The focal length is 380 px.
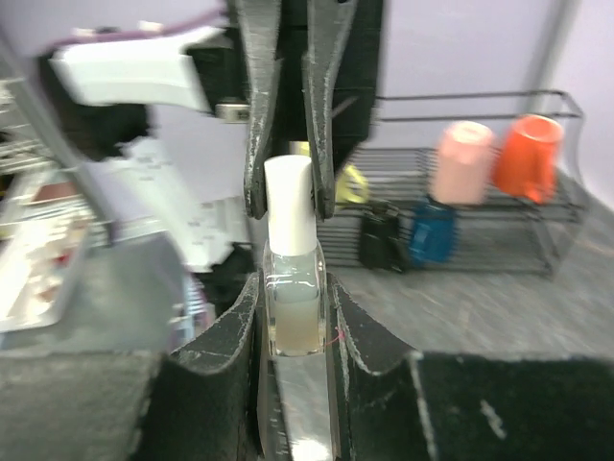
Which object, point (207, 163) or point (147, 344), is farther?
point (207, 163)

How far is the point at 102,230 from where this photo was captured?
820 mm

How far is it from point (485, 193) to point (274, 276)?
1.775 feet

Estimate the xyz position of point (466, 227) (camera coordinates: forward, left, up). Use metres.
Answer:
(0.738, -0.318, 0.008)

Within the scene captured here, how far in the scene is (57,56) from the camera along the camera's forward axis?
35.5 centimetres

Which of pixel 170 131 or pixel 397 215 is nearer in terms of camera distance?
pixel 397 215

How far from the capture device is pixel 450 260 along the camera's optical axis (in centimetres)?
68.5

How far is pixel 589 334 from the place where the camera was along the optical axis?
562mm

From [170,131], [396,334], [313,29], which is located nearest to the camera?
[313,29]

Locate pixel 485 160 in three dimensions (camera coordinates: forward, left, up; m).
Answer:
(0.528, -0.256, 0.100)

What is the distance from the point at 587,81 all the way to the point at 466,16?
0.921 feet

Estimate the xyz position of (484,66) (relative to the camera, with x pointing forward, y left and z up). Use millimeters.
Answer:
(802, -385, 355)

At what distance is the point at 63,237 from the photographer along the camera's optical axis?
0.755 meters

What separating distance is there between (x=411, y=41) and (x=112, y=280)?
75.4 centimetres

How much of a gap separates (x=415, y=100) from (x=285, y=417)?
67.9 cm

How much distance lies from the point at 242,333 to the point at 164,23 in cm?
66.3

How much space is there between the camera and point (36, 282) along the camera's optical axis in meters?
0.674

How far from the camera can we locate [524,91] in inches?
34.14

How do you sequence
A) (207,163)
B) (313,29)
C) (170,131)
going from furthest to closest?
(207,163) → (170,131) → (313,29)

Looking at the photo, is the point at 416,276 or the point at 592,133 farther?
the point at 592,133

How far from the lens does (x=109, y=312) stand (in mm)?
687

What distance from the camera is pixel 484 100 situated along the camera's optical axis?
33.81 inches

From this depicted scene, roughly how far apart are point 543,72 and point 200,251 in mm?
832
